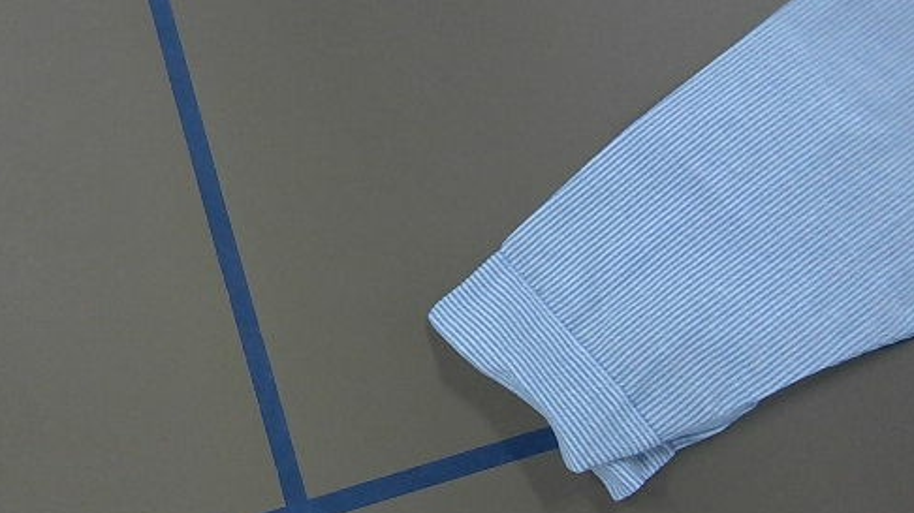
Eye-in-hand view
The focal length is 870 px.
Measured along its longest side, the cuff @ x=491, y=318 is about 99mm.
To fit around the cuff @ x=491, y=318, the fingers should spread 35mm.
